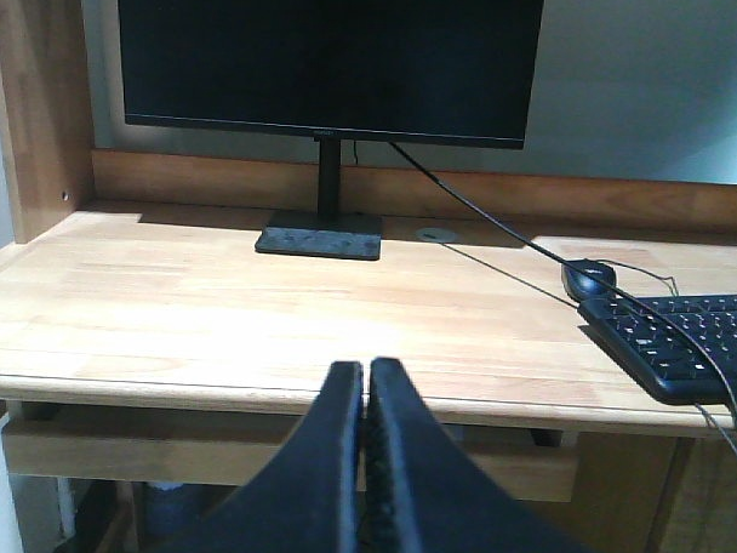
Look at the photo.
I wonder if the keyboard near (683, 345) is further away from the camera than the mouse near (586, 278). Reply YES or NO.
NO
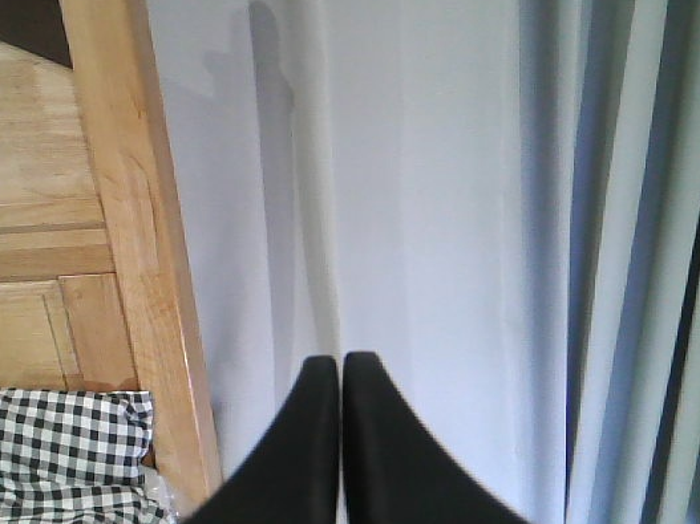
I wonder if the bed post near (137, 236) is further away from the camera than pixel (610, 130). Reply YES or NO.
NO
